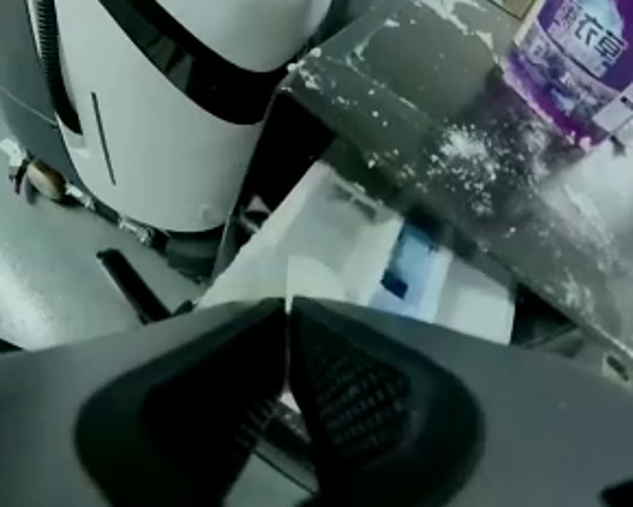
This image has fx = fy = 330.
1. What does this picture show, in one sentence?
It shows a close view past a gripper's black fingers of an open white drawer beneath a messy grey surface, with a purple container and a rounded white object nearby.
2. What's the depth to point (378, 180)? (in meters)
0.178 metres.
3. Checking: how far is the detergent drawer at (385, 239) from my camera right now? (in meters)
0.206 metres.
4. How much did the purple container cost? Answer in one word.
Unknown
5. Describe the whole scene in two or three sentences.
A dark gripper with two black fingers reaches in from the bottom of the view towards an open white drawer with a blue part inside. The drawer sits under a grey surface scattered with white powder or residue, with a purple container at the top right. A rounded white object with a glossy black band stands on the grey floor at the upper left.
